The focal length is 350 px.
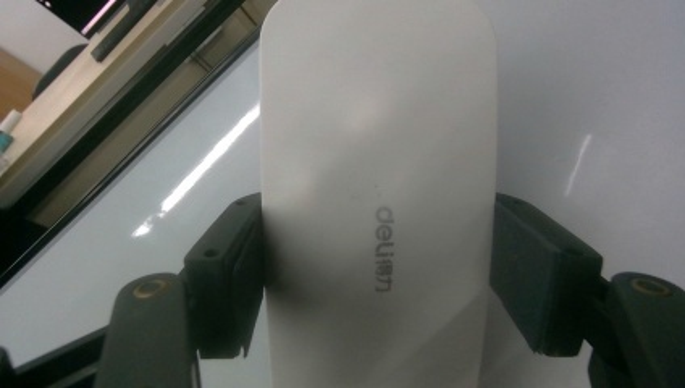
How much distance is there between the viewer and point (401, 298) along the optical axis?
0.313 ft

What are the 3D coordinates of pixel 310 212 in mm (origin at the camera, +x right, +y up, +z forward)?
(-8, -5, 93)

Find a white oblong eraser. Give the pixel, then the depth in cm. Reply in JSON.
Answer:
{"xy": [375, 201], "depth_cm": 9.2}

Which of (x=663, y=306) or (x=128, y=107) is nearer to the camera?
(x=663, y=306)

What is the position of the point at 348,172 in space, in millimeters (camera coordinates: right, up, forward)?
(1, 6, 92)

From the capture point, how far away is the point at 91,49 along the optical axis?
131.7 centimetres

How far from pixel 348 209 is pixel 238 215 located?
28mm

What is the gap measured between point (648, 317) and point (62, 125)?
4.618 ft

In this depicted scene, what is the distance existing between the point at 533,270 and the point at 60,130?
1.378 metres

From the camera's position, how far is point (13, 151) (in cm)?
113.5

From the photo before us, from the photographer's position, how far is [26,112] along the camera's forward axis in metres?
1.378

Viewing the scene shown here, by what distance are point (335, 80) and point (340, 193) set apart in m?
0.029

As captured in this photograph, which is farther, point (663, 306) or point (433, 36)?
point (433, 36)

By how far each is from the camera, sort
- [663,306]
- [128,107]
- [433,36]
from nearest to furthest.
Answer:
[663,306]
[433,36]
[128,107]

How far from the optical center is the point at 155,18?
1082 mm

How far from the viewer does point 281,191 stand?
9.2cm

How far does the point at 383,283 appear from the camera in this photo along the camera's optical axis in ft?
0.310

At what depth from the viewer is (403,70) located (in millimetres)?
91
